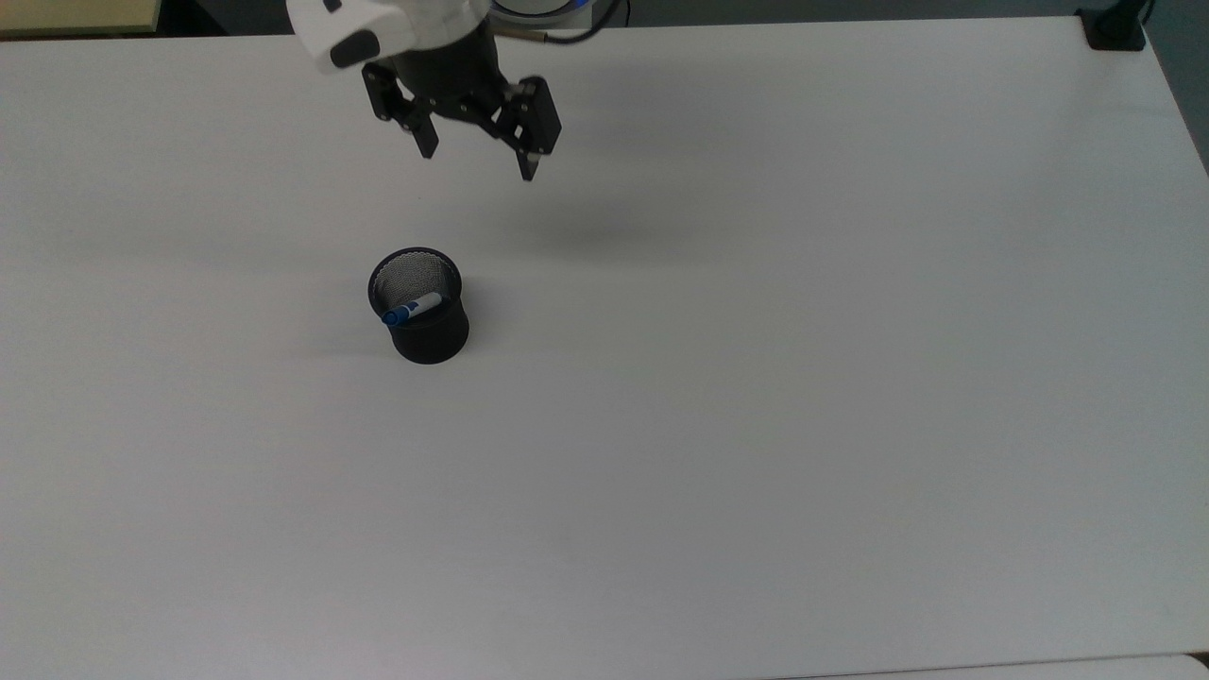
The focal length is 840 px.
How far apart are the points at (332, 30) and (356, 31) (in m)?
0.014
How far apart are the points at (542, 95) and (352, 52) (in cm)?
14.7
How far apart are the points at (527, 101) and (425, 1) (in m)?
0.115
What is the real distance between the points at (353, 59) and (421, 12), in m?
0.055
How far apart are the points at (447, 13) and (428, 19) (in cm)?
1.2
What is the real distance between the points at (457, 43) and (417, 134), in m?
0.146
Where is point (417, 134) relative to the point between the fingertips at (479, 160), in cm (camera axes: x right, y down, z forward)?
-4.7, -1.6, -2.4
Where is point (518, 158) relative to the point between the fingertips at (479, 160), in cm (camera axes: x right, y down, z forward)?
3.7, 0.7, -4.2
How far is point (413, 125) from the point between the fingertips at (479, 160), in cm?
6.4
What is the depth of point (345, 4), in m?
0.523
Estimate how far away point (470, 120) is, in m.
0.643
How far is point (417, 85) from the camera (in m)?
0.592
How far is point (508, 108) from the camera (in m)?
0.659
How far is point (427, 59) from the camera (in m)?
0.566
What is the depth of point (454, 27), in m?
0.542
